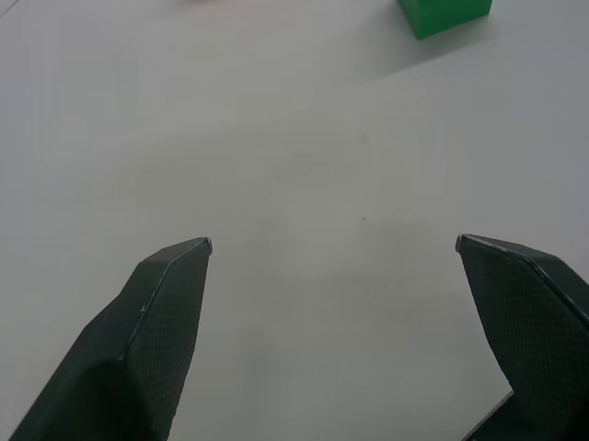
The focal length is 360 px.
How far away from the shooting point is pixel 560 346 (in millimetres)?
63

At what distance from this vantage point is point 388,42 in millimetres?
159

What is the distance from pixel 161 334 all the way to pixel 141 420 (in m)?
0.014

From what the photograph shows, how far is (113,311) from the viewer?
0.062 meters

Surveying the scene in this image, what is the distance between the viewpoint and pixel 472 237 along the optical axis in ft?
0.295

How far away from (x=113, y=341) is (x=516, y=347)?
77mm

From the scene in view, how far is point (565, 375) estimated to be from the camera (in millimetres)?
61

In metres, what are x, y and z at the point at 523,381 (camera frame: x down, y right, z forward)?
(0.032, 0.046, 0.072)

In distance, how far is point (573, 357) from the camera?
6.0 centimetres

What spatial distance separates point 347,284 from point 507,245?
5.2cm

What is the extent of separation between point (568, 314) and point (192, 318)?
7.4cm

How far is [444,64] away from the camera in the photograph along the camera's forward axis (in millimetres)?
148

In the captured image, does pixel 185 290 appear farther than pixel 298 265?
No

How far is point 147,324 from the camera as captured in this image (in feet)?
0.200

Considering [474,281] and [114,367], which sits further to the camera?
[474,281]

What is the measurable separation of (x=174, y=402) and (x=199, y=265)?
0.105ft

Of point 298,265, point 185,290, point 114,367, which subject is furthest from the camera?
point 298,265

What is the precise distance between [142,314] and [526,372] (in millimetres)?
74

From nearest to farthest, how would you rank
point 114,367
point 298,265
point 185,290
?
1. point 114,367
2. point 185,290
3. point 298,265

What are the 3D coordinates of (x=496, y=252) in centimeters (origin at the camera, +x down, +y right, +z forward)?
(0.7, 4.4, 7.8)

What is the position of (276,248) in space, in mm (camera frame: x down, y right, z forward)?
(10, -6, 132)

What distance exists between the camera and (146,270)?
0.071 meters
